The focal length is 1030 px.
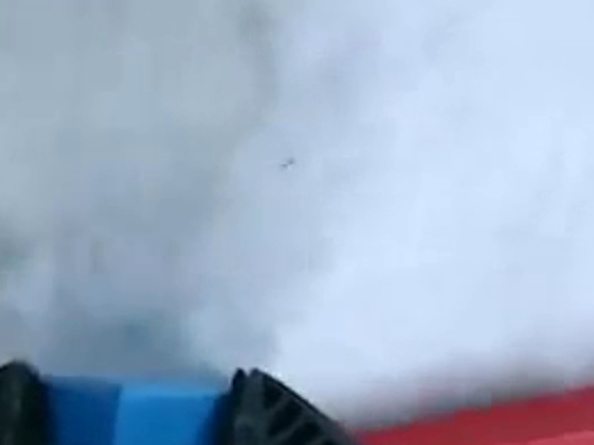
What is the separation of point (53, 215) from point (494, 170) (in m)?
0.054

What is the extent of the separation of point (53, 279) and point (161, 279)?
0.013 meters

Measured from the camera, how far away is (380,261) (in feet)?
0.431

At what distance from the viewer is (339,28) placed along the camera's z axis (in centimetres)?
11.9

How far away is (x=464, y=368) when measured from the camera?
0.459ft

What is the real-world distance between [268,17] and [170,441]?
0.160 ft

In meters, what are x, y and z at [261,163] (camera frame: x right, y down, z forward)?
(-0.004, -0.007, 0.123)

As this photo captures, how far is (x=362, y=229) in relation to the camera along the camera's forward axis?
12.9 cm

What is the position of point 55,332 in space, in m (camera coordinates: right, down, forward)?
(-0.030, 0.014, 0.124)

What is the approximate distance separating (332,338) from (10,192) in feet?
0.149

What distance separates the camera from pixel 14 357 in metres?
0.124

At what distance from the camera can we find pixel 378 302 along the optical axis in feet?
0.437

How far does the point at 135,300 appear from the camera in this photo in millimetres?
125

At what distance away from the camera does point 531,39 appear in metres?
0.125

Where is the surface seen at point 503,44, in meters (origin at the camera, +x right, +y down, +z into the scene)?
(0.023, -0.020, 0.124)

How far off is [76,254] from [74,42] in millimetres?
25

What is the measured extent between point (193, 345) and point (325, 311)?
0.017 meters

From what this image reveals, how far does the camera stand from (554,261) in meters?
0.137
